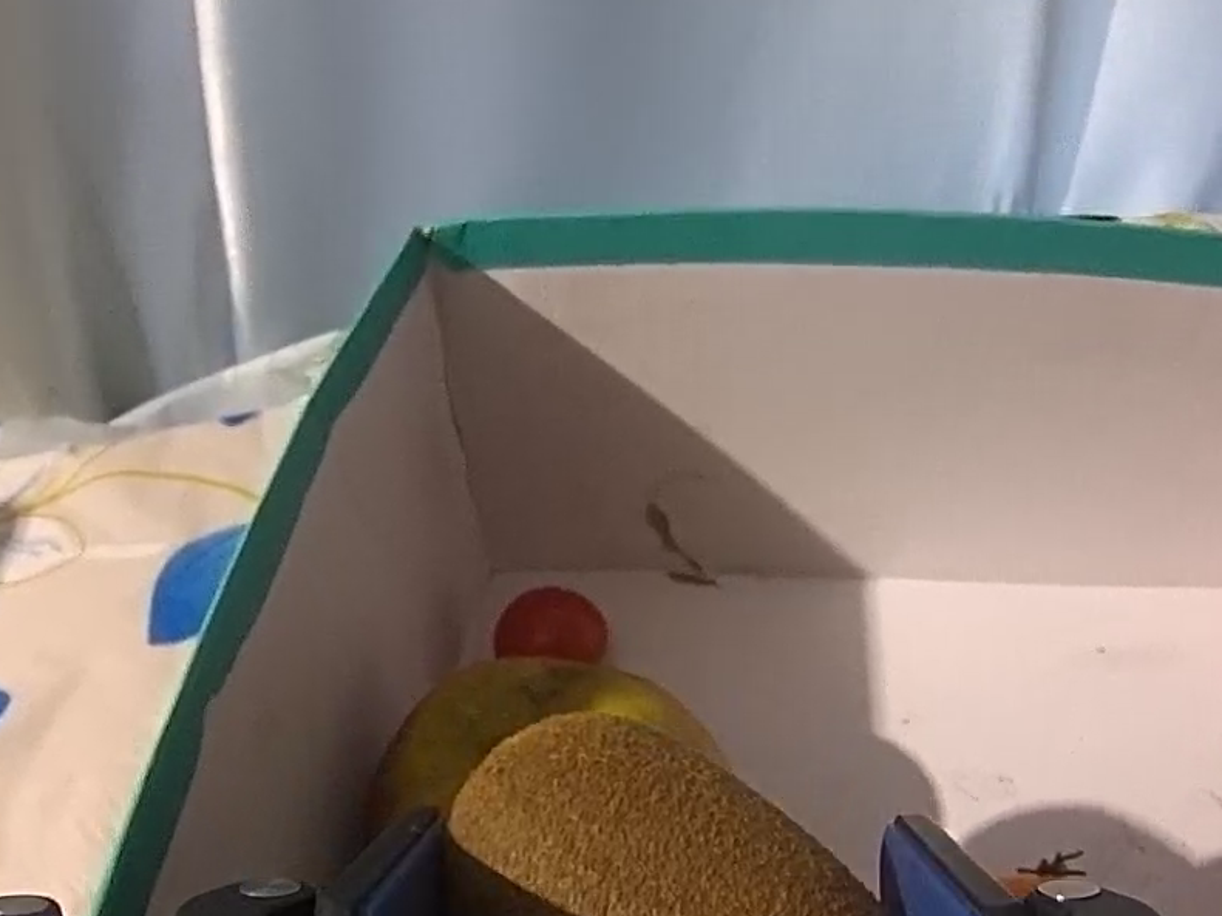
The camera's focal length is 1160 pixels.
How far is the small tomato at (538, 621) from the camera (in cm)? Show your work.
Actual span: about 2.6 cm
Edge pixels: (497, 619), (610, 627)
Span in the image = sqrt((610 - 497)^2 + (627 - 619)^2) = 113 px
Distance from the camera = focal length * actual span / span in the image = 1160 * 2.6 / 113 = 26.7 cm
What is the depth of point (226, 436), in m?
0.364
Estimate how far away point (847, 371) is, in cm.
25.4
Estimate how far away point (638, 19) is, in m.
0.366
